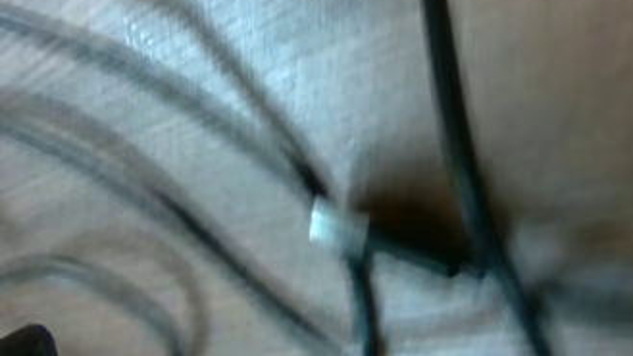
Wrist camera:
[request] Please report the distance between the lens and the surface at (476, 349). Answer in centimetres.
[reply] I'd say 12.3 centimetres.
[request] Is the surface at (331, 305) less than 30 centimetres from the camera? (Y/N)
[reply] Y.
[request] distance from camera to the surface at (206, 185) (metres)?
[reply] 0.144 metres from the camera.
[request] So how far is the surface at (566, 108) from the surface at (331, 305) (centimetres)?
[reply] About 6.7 centimetres apart.
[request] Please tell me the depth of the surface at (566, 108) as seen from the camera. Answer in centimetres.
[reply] The depth is 9.7 centimetres.
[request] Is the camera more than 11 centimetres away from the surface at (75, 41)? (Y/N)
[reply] Y.
